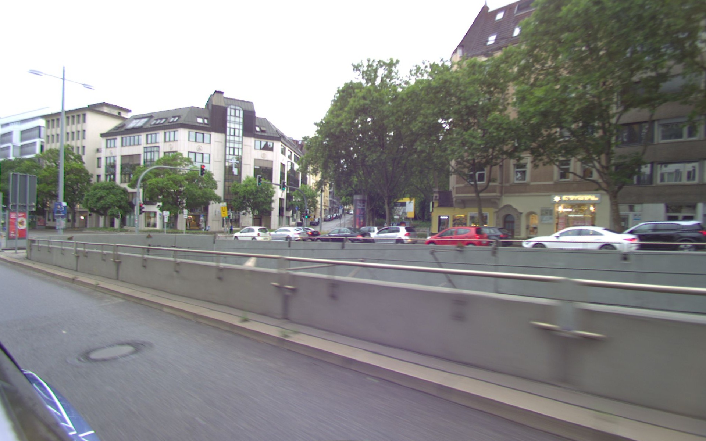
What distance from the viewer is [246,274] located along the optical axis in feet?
66.6

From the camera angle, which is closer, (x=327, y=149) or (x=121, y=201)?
(x=327, y=149)

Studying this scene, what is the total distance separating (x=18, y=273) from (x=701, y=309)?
20472mm

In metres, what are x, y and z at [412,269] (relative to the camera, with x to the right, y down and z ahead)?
(2.46, 1.86, 13.98)

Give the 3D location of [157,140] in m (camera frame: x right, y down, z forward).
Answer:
(-34.92, -14.00, 67.42)

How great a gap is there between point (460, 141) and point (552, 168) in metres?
11.9

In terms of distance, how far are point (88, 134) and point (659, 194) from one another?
3623 inches

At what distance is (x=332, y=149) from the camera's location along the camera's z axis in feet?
116

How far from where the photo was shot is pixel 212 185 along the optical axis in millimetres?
59466

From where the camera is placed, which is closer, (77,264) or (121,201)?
(77,264)

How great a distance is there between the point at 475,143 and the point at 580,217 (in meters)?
19.3

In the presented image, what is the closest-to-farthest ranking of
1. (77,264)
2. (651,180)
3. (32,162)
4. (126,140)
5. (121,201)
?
1. (77,264)
2. (651,180)
3. (121,201)
4. (126,140)
5. (32,162)

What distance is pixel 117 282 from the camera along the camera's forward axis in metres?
9.03

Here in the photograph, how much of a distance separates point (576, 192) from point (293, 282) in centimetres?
2505

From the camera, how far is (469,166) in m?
31.0

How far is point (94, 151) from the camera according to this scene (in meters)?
77.0

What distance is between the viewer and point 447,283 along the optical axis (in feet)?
43.0

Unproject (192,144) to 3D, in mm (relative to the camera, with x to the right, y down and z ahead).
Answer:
(-27692, -12931, 65474)

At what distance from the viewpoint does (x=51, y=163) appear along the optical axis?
67610mm

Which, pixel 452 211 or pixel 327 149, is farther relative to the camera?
pixel 452 211

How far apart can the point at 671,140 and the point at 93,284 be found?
1375 inches

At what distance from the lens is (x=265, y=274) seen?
19385 millimetres

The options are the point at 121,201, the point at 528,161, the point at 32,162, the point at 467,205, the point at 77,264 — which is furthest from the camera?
the point at 32,162
